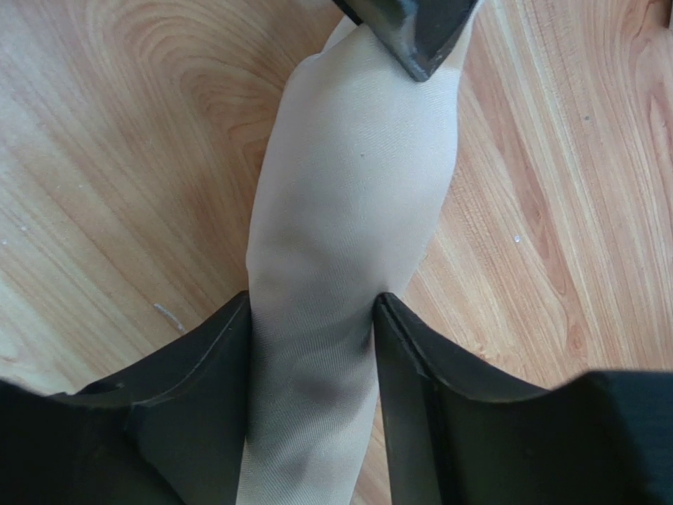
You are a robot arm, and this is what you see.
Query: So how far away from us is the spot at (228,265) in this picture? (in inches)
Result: Depth: 5.8 in.
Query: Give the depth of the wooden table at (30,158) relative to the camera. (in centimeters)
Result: 11.3 cm from the camera.
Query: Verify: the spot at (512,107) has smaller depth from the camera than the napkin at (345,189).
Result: Nope
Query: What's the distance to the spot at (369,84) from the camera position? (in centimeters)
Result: The camera is 11.7 cm from the spot at (369,84).
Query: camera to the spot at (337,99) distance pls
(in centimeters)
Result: Maybe 11.5 cm.
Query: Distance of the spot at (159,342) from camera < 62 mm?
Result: Nope
